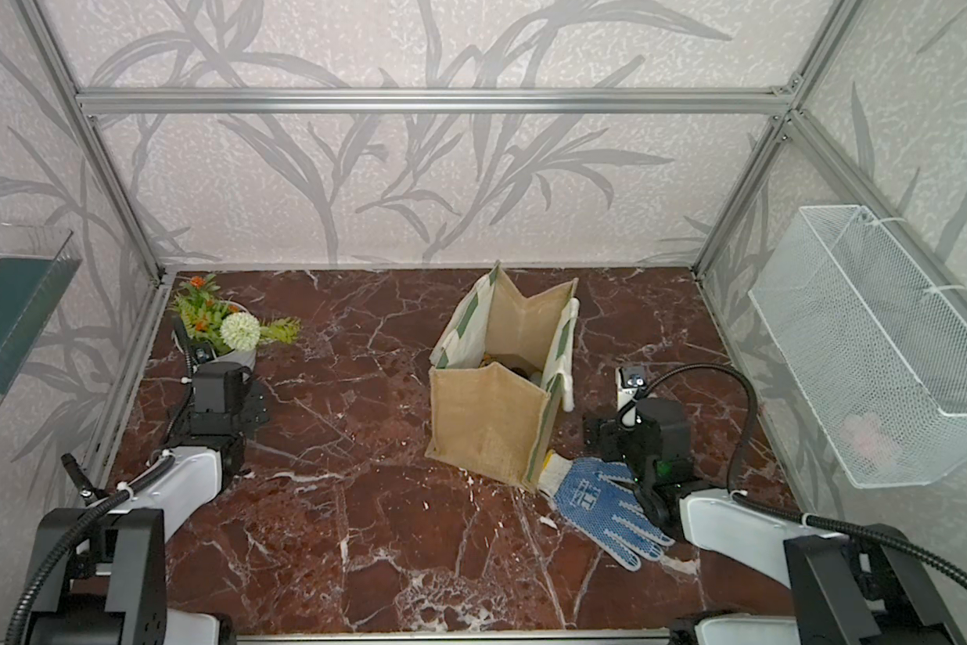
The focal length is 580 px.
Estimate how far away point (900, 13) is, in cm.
78.4
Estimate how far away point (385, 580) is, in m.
0.838
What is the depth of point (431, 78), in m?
0.955
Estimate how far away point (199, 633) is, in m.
0.622
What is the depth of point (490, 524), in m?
0.887
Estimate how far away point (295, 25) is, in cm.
88.8
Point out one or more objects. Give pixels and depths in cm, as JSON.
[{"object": "silver black bottle", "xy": [88, 491], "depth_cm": 74.5}, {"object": "white wire mesh basket", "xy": [871, 383], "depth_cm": 80.7}]
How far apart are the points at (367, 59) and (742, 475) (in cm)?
90.9
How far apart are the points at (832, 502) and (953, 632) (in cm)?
55.4
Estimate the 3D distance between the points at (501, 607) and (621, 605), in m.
0.171
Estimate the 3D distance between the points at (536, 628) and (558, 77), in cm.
84.8
